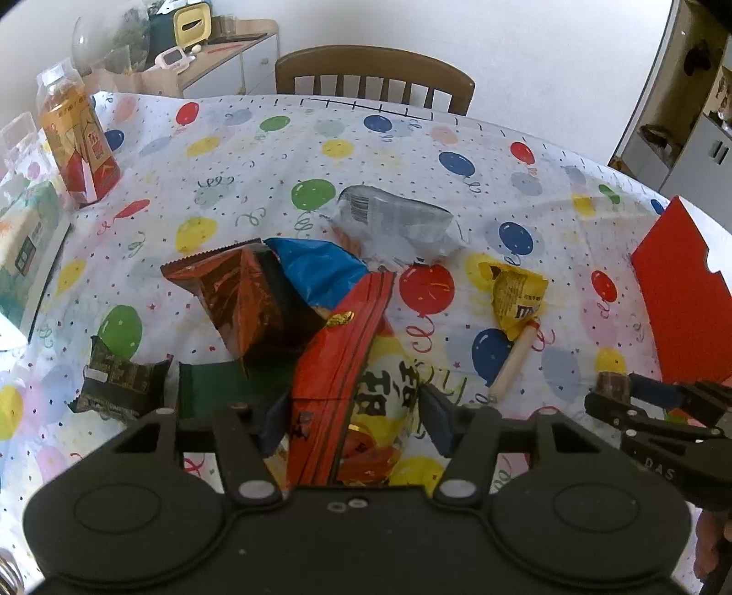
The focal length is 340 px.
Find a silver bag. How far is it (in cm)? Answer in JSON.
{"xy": [397, 219], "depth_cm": 26.5}
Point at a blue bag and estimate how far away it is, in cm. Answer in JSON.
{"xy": [316, 270], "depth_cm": 19.8}
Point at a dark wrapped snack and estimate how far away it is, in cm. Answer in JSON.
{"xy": [121, 382], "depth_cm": 16.8}
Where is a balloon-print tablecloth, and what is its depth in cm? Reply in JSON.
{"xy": [274, 159], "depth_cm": 34.4}
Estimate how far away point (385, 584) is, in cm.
3.8
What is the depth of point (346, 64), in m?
0.62
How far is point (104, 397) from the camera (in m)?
0.16
